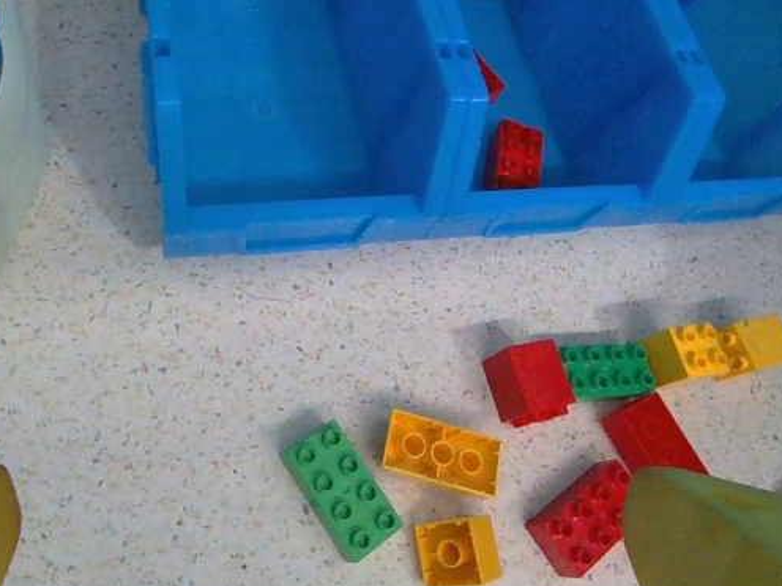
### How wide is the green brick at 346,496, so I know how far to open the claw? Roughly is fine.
~3 cm

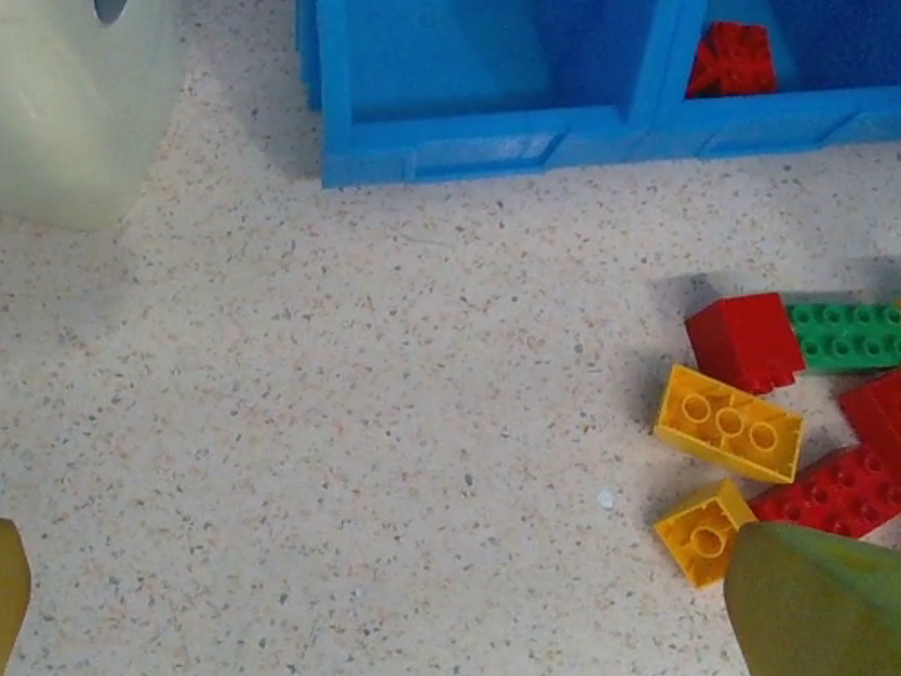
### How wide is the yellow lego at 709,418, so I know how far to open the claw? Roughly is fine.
~4 cm

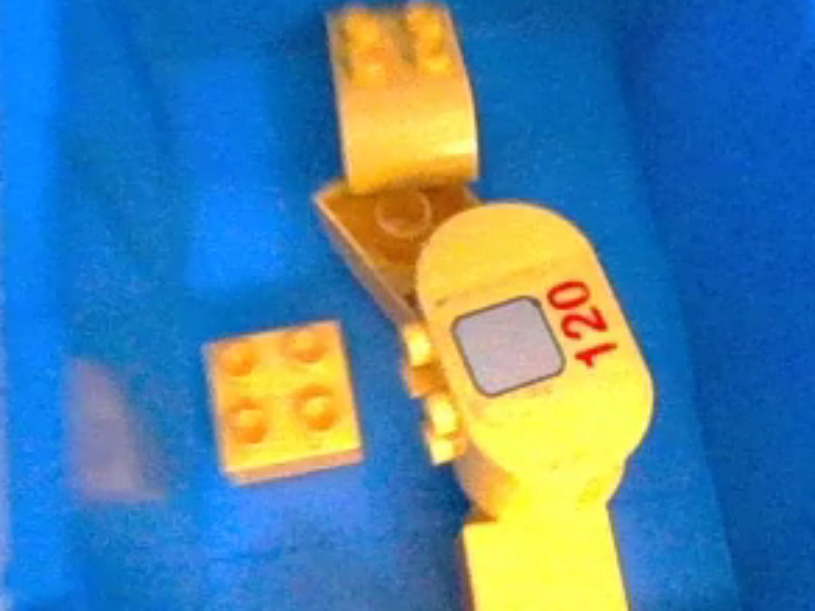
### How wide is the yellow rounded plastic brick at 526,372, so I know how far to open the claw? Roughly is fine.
~4 cm

